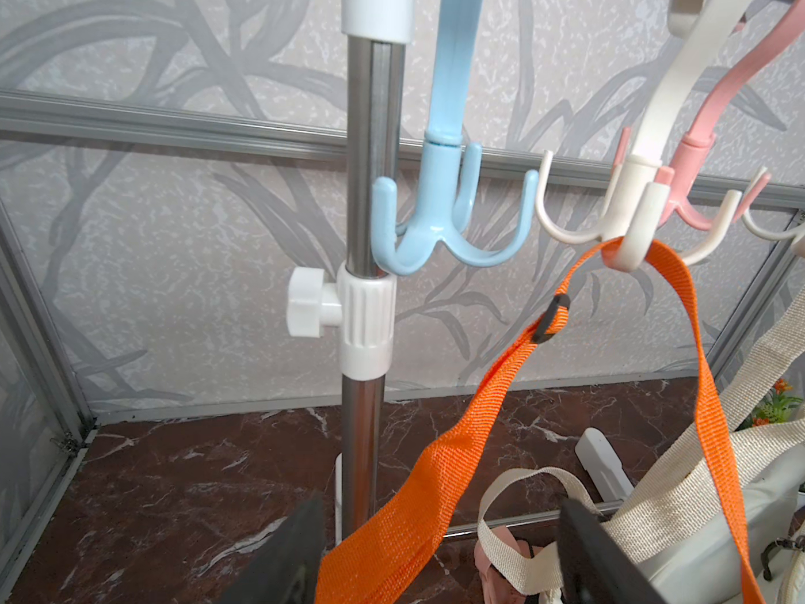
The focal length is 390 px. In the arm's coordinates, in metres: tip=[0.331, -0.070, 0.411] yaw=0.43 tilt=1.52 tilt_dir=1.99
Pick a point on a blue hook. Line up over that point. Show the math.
Blue hook: at (427, 238)
Where the gripper would land: below the image
Gap right in the image ≈ -0.011 m
Gap up in the image ≈ 0.086 m
Image right, in the arm's axes = (cos(yaw), sin(yaw)) = (cos(0.43), sin(0.43)) = (0.909, 0.417)
Image up, in the arm's axes = (-sin(yaw), cos(yaw)) = (-0.417, 0.909)
Move = gap right × image right + gap up × image up = -0.011 × (0.909, 0.417) + 0.086 × (-0.417, 0.909) = (-0.046, 0.074) m
New position = tip + move = (0.331, -0.070) + (-0.046, 0.074) = (0.285, 0.004) m
Distance to move = √((-0.046)² + 0.074²) = 0.087 m
Lined up before moving (within 0.02 m)? 0.087 ≥ 0.02, so no
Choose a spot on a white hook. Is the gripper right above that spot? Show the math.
White hook: at (630, 238)
Where the gripper would land: below the image
Gap right in the image ≈ 0.075 m
Gap up in the image ≈ 0.098 m
Image right, in the arm's axes = (cos(yaw), sin(yaw)) = (cos(0.43), sin(0.43)) = (0.909, 0.417)
Image up, in the arm's axes = (-sin(yaw), cos(yaw)) = (-0.417, 0.909)
Move = gap right × image right + gap up × image up = 0.075 × (0.909, 0.417) + 0.098 × (-0.417, 0.909) = (0.027, 0.120) m
New position = tip + move = (0.331, -0.070) + (0.027, 0.120) = (0.358, 0.050) m
Distance to move = √(0.027² + 0.120²) = 0.123 m
Lined up (within 0.02 m)? 0.123 ≥ 0.02, so no
